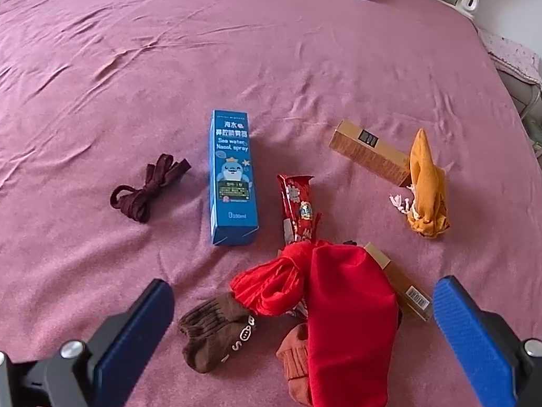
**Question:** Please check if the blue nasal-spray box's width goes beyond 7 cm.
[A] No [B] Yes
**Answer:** [A]

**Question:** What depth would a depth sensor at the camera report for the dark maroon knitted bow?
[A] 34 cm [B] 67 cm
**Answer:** [A]

